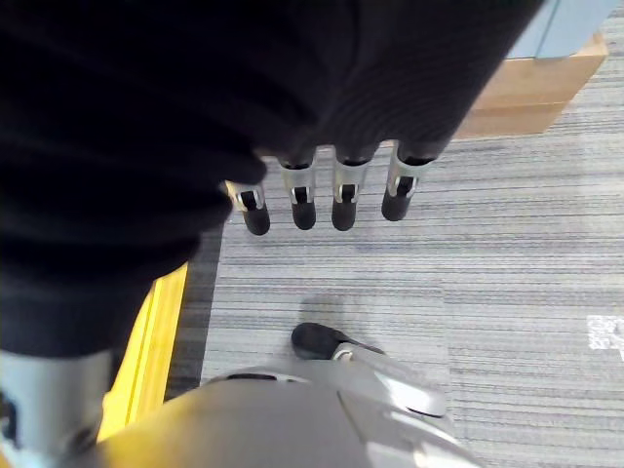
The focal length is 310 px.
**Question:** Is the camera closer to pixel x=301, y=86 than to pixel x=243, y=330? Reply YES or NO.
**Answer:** YES

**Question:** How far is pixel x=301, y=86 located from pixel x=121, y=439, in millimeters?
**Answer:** 99

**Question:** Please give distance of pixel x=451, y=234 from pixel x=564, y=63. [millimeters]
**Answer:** 308

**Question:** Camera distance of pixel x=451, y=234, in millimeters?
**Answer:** 580

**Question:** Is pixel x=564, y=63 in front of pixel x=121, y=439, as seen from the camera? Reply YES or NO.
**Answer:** NO

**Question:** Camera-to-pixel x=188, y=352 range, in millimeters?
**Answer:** 588

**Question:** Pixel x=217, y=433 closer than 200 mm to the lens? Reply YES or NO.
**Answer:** YES

